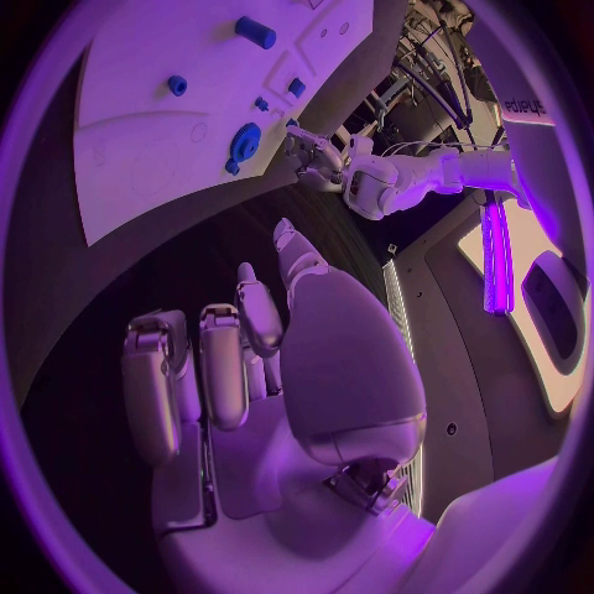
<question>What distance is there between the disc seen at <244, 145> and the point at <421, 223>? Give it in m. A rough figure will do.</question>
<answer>3.06 m.</answer>
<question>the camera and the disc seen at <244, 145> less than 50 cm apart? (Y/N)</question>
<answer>Y.</answer>
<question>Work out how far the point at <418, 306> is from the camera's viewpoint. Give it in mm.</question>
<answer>1586 mm.</answer>
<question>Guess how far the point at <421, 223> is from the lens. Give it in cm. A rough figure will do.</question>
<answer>218 cm.</answer>
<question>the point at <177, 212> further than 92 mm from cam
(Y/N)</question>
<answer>Y.</answer>
